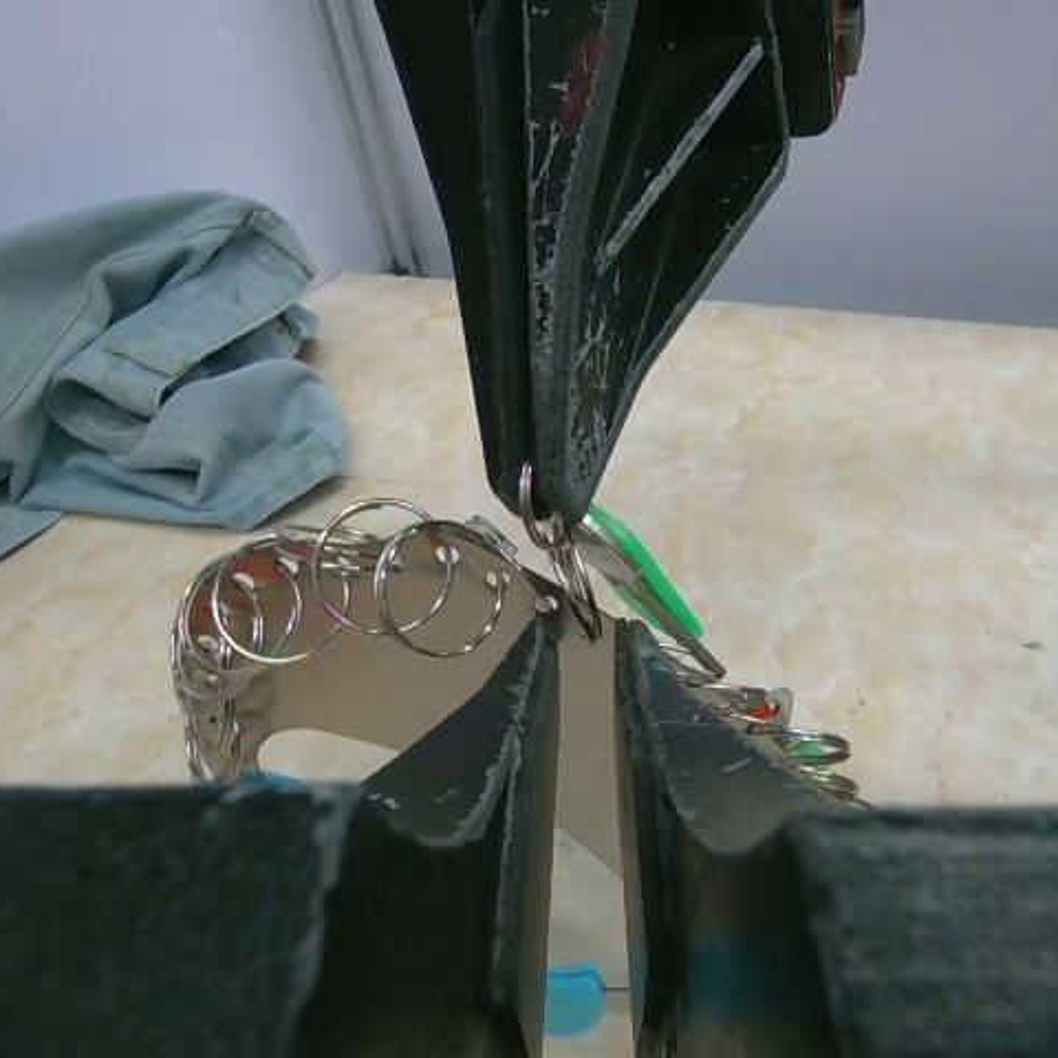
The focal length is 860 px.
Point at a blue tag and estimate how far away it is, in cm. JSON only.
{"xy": [567, 1003], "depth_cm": 24.0}
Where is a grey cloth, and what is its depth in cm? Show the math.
Pixel: (65, 375)
Edge pixels: (35, 225), (107, 513)
Span in the image = sqrt((107 - 35)^2 + (513 - 225)^2) = 297 px
Physical span: about 17.4 cm
Depth = focal length * physical span / span in the image = 860 * 17.4 / 297 = 50.4 cm
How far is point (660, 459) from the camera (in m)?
0.484
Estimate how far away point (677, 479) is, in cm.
46.6
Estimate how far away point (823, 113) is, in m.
0.146
